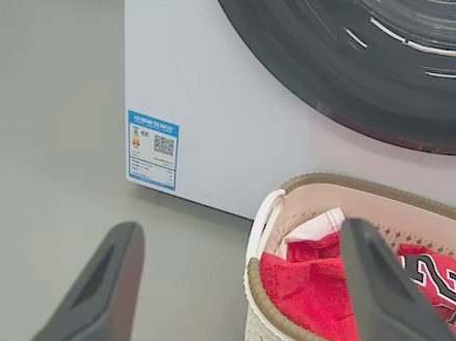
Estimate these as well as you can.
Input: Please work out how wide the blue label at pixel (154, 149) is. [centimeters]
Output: 6.7 centimeters
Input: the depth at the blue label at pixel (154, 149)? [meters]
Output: 0.624 meters
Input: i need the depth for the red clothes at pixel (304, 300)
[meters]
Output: 0.491 meters
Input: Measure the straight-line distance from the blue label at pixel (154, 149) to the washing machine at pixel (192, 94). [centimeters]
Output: 10.0 centimeters
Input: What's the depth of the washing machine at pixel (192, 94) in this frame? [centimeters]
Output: 56.2 centimeters
